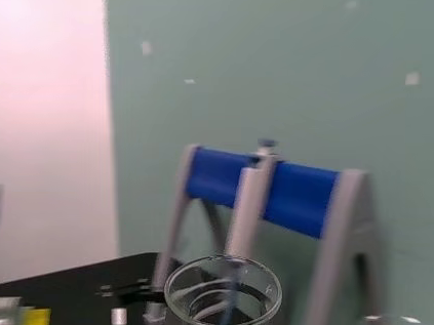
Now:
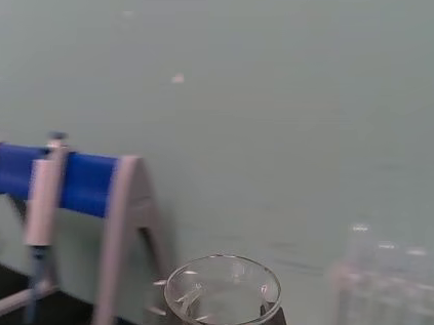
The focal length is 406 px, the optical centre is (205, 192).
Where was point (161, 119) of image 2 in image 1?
[383, 127]
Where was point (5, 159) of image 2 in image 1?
[205, 164]
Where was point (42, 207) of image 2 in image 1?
[246, 218]
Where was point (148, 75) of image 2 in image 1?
[370, 76]
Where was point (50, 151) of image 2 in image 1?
[260, 159]
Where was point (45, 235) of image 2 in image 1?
[247, 248]
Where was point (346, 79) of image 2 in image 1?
out of view
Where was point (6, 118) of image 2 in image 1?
[199, 122]
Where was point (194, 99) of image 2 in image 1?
out of view
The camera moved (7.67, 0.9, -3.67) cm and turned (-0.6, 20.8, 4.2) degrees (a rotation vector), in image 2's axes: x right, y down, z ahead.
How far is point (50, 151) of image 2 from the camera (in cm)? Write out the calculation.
Match in image 1: (260, 159)
Lens distortion: small
Corrected for the turn = (260, 159) rotated by (0.6, -20.8, -4.2) degrees = (108, 156)
Parallax in x = 108 − 50 = 58 px
Pixels from centre = 108 − 205 = -97 px
Depth = (focal length × move right − pixels from centre × move ahead) / parallax = (406 × 7.67 − (-97) × (-3.67)) / 58 = (3114.02 − 355.99) / 58 = 2758.03 / 58 = 47.6 cm
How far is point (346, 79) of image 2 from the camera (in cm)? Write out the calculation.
Match in image 1: out of view, so can't triangulate
Depth ≈ 37.6 cm
